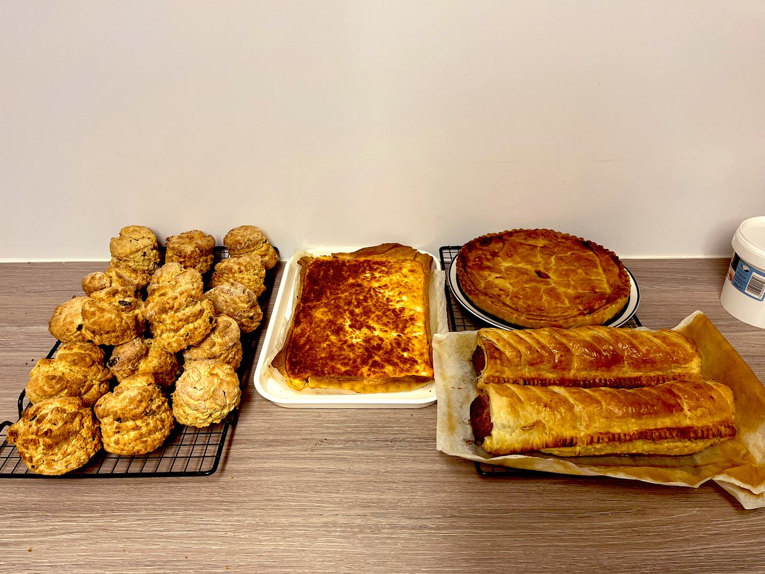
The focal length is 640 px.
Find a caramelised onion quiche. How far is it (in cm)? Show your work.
Position in the image: (542, 278)
Edges: (456, 267), (628, 290)
Size in the image = sqrt((628 - 456)**2 + (290 - 267)**2) = 174 px
True size ~ 23.2 cm
Depth = focal length * true size / size in the image = 640 * 23.2 / 174 = 85.3 cm
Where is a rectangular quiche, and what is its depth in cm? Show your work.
Position in the image: (360, 321)
Edges: (291, 387), (431, 257)
Size in the image = sqrt((431 - 291)**2 + (387 - 257)**2) = 191 px
True size ~ 24.7 cm
Depth = focal length * true size / size in the image = 640 * 24.7 / 191 = 82.8 cm
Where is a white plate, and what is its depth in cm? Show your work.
Position in the image: (324, 397)
Edges: (257, 358), (447, 329)
Size in the image = sqrt((447 - 257)**2 + (358 - 329)**2) = 192 px
True size ~ 23.5 cm
Depth = focal length * true size / size in the image = 640 * 23.5 / 192 = 78.3 cm
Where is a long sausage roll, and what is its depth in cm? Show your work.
Position in the image: (604, 419)
Edges: (470, 421), (732, 417)
Size in the image = sqrt((732 - 470)**2 + (421 - 417)**2) = 262 px
True size ~ 27.8 cm
Depth = focal length * true size / size in the image = 640 * 27.8 / 262 = 67.9 cm
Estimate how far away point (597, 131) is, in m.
0.875
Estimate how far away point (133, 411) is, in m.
0.677
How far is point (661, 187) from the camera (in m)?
0.920
